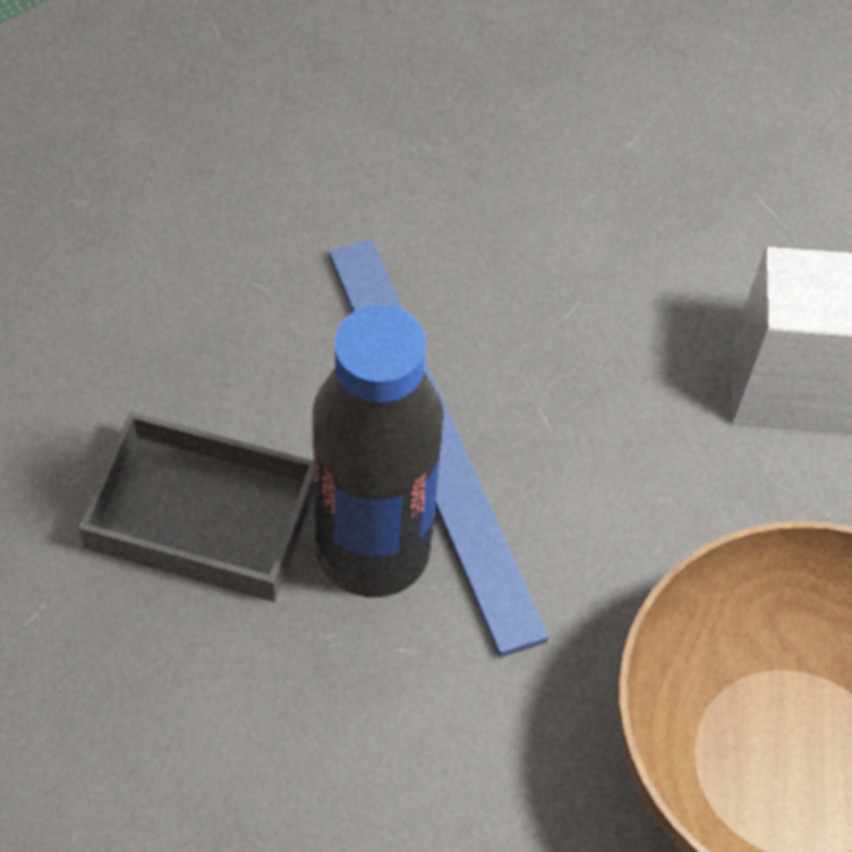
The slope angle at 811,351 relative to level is 90°.
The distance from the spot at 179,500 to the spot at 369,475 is 12.8 centimetres.
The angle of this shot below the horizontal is 59°.
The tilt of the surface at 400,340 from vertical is 90°.
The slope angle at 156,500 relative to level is 0°.
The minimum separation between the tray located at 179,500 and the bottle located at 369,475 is 0.6 centimetres.
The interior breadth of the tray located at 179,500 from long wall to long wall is 5.1 centimetres.
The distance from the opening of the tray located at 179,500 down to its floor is 1.5 centimetres.
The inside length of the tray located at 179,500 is 7.6 centimetres.
